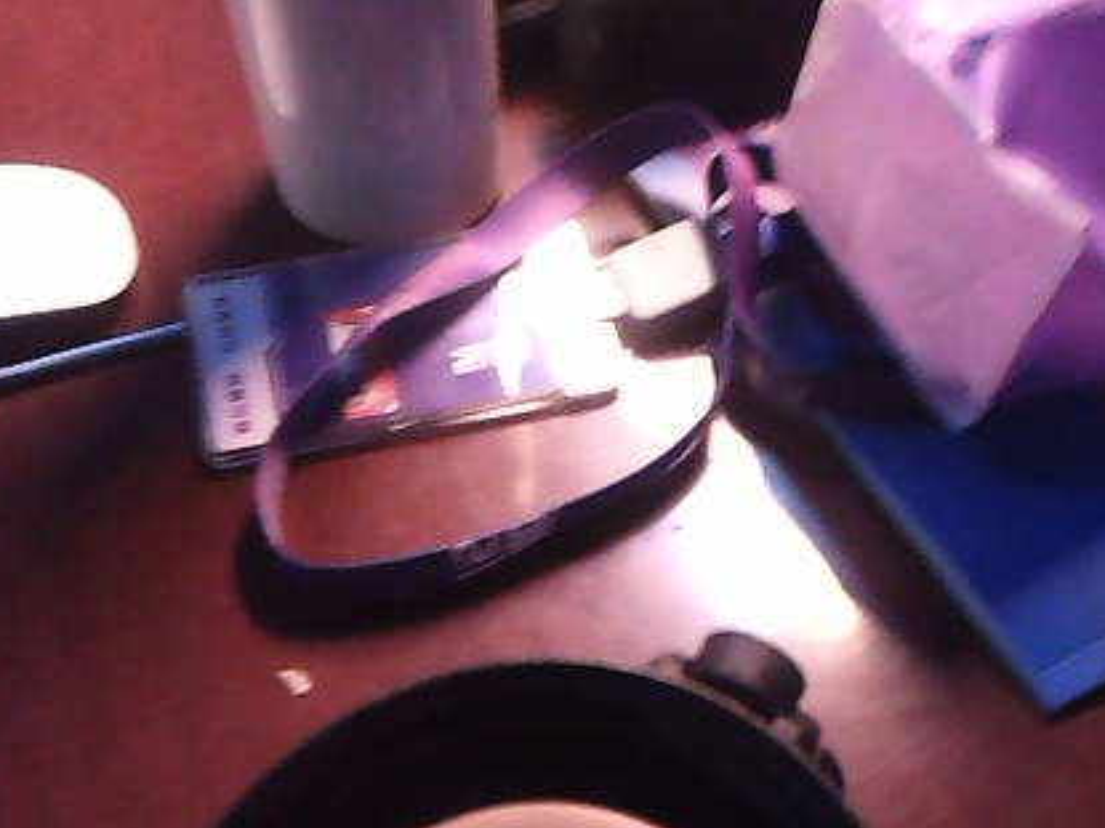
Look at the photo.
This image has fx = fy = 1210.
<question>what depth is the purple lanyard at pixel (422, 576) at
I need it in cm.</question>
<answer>27.6</answer>
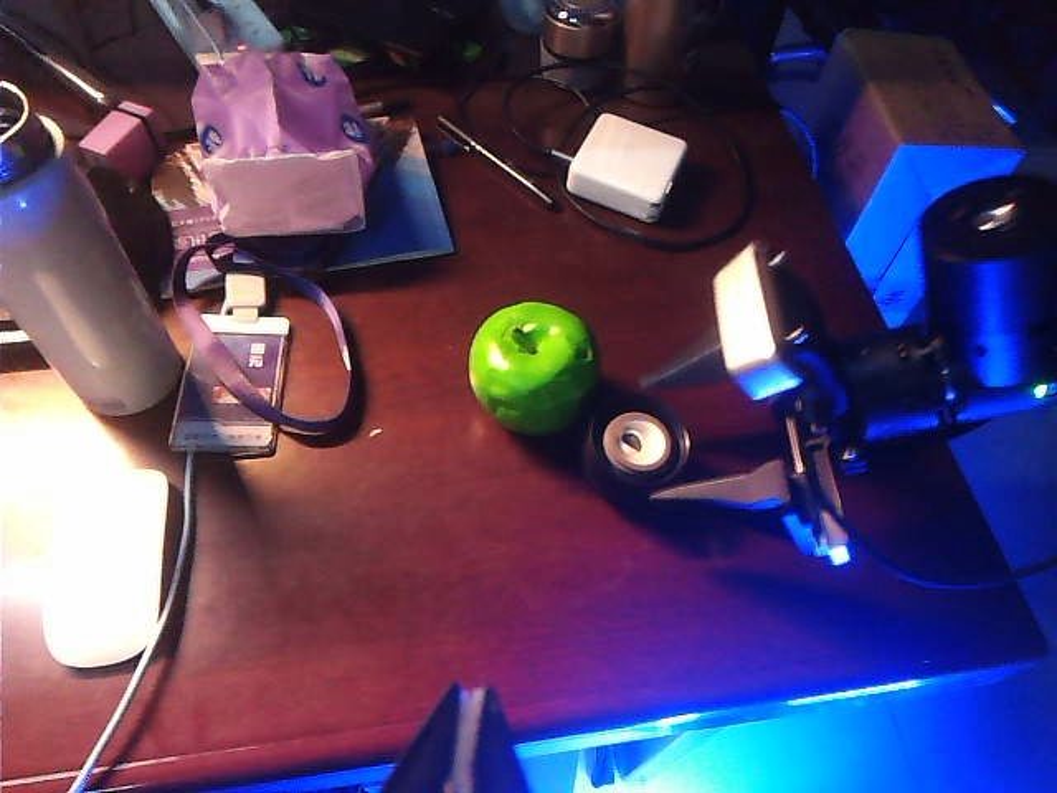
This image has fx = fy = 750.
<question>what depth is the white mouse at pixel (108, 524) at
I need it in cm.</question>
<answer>42.3</answer>
